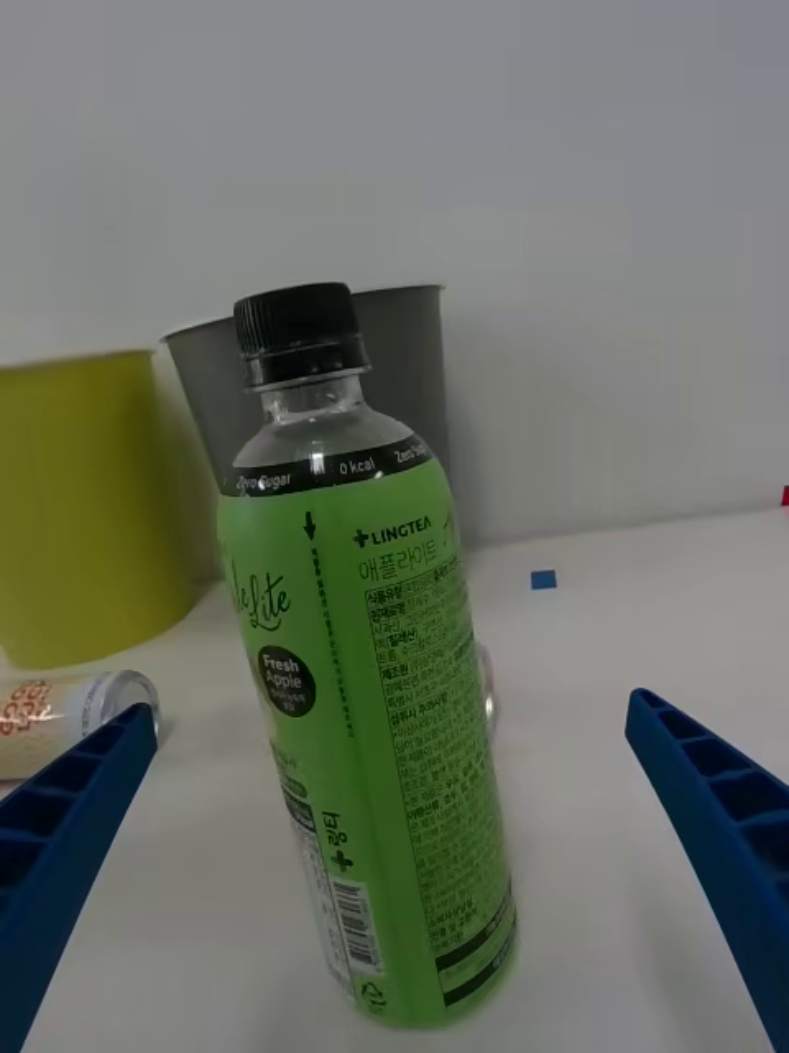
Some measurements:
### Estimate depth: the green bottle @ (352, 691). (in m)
0.153 meters

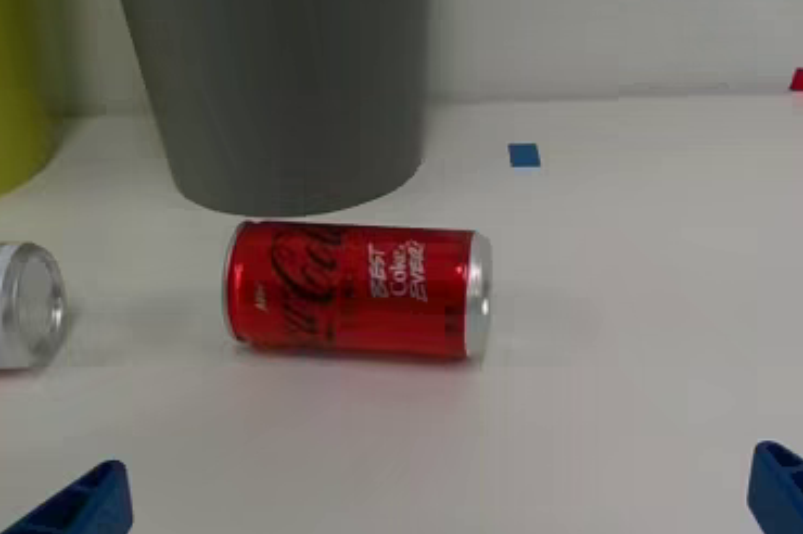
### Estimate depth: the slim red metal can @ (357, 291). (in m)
0.335 meters

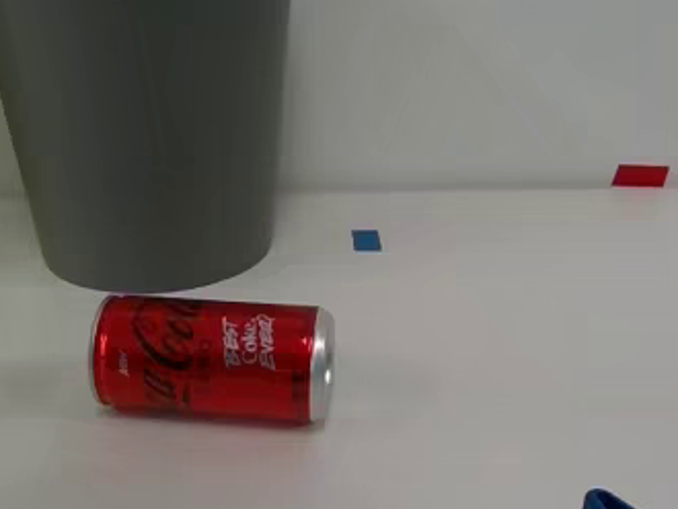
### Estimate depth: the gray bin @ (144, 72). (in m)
0.427 meters

